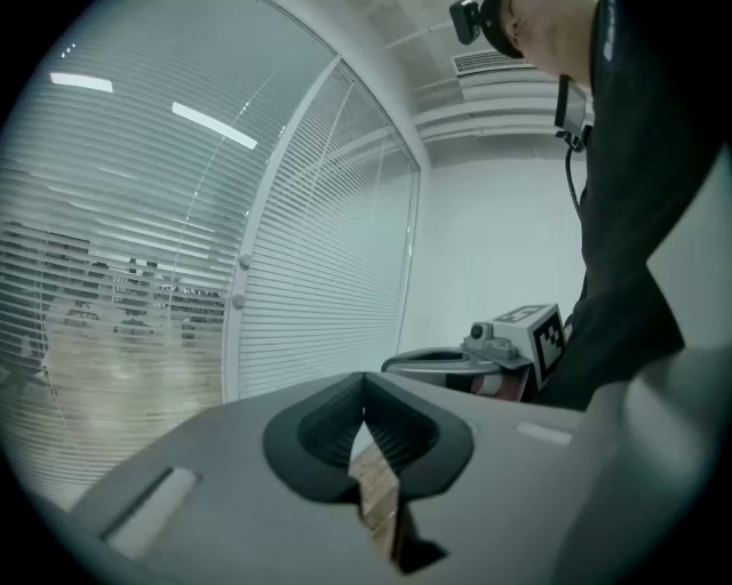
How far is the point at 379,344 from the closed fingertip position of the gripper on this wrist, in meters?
0.759

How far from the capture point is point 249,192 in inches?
12.89

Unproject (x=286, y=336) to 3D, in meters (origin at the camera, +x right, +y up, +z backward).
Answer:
(-0.218, -0.128, -0.441)

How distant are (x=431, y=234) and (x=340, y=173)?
27.85 inches

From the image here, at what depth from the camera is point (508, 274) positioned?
773mm

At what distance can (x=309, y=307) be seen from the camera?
1.635ft

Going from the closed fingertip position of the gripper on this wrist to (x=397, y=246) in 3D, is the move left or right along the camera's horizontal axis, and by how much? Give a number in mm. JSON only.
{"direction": "right", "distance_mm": 160}

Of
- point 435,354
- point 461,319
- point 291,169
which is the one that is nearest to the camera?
point 435,354

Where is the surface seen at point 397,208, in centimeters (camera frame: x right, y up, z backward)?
(16.7, 43.2, -85.6)

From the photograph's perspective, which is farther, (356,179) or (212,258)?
(356,179)

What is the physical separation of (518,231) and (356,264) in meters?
0.948

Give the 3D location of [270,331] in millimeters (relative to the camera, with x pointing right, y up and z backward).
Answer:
(-245, -108, -404)

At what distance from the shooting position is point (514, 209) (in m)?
0.794

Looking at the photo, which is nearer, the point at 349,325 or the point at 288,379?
the point at 288,379

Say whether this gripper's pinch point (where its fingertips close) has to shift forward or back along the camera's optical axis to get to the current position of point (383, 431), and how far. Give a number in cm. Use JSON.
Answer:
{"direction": "back", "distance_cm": 3.0}

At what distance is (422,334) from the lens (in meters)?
0.942

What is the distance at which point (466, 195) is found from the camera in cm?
95.8

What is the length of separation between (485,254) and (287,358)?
41.63 inches

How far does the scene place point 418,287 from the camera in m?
1.006

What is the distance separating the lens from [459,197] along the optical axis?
0.979 meters

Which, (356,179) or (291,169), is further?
(356,179)

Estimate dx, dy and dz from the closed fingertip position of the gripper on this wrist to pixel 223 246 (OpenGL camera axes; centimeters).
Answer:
(-31.6, 14.8, -19.6)

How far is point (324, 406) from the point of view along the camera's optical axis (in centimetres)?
6.6

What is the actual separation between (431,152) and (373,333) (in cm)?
144.1

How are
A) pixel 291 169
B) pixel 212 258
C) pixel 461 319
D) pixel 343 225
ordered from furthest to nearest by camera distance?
pixel 461 319 → pixel 343 225 → pixel 291 169 → pixel 212 258

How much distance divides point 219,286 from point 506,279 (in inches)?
45.93

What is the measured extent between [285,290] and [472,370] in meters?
0.440
